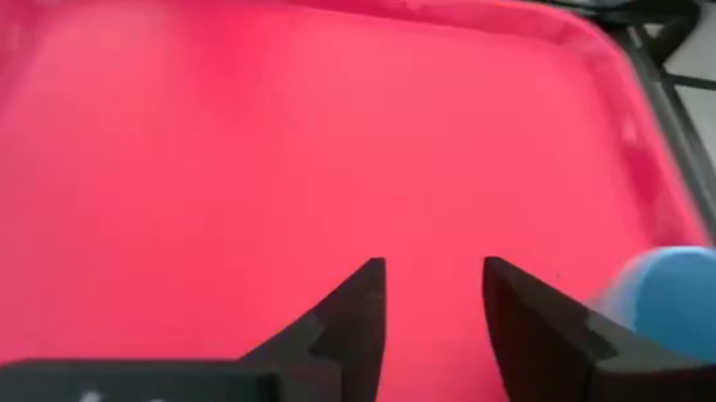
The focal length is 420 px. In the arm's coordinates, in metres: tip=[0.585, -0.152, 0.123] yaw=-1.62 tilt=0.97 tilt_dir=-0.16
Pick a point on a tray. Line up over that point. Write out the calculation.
Tray: pixel (262, 126)
Where the gripper would land: (373, 373)
Offset right in the picture ≈ -0.076 m
Offset up in the picture ≈ 0.145 m
Picture right, in the arm's axes = (cos(yaw), sin(yaw)) = (cos(-1.62), sin(-1.62)) = (-0.049, -0.999)
Picture up, in the arm's axes = (-sin(yaw), cos(yaw)) = (0.999, -0.049)
Move = offset right × picture right + offset up × picture up = -0.076 × (-0.049, -0.999) + 0.145 × (0.999, -0.049) = (0.149, 0.069) m
New position = tip + move = (0.585, -0.152) + (0.149, 0.069) = (0.734, -0.083) m
Distance to move = √(0.149² + 0.069²) = 0.164 m
Lined up already (within 0.02 m)? 0.164 ≥ 0.02, so no
